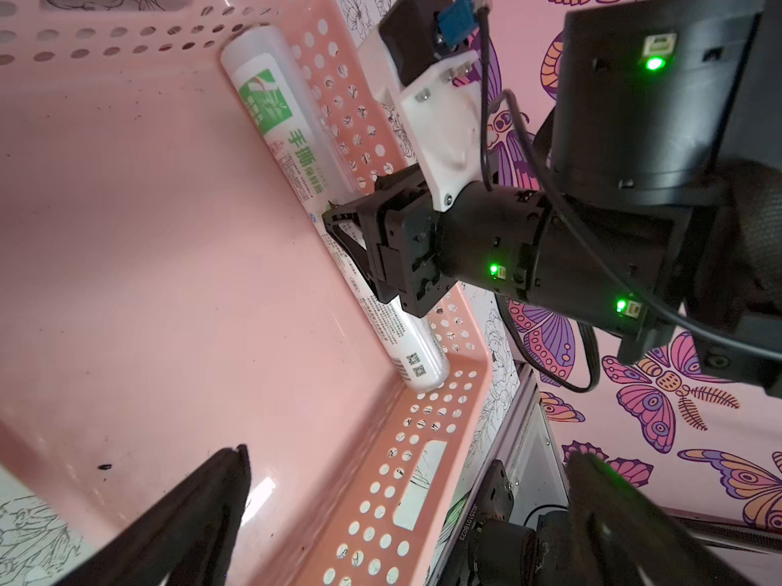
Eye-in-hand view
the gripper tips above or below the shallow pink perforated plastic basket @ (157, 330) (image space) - below
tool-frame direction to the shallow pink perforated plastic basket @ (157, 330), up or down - down
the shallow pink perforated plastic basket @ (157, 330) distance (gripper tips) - 0.170 metres
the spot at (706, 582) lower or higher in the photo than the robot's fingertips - lower
